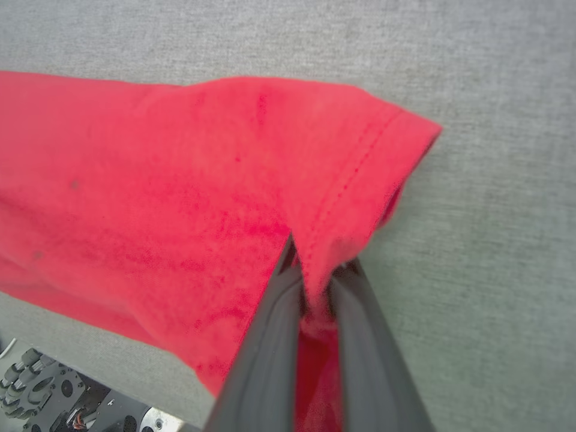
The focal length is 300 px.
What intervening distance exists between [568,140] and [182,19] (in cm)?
17.5

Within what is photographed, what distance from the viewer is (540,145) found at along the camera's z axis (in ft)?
0.306

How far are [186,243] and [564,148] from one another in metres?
0.156

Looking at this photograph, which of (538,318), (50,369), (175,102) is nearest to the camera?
(538,318)

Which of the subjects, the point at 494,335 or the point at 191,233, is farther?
the point at 191,233

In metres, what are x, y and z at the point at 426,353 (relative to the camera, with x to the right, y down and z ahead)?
(0.053, 0.053, 0.107)

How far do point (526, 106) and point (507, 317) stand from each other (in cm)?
7.6

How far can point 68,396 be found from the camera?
0.459 m

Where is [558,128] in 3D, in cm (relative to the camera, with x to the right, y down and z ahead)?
(9.4, -3.1, 9.2)

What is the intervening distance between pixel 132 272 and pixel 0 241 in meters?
0.099

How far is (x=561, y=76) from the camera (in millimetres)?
91

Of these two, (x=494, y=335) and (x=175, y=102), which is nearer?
(x=494, y=335)

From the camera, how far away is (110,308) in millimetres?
163

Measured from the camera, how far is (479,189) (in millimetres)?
100

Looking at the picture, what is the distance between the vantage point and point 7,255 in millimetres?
184

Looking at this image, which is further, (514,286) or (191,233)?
(191,233)

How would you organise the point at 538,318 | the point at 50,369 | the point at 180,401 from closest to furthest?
the point at 538,318 → the point at 180,401 → the point at 50,369

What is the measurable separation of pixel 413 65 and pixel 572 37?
0.056m

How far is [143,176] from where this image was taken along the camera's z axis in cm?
14.7

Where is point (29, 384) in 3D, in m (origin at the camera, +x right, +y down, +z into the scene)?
(-0.402, 0.263, 0.471)

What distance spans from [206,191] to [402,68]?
0.096 m

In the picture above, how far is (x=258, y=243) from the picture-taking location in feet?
0.414

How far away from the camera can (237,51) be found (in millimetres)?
135
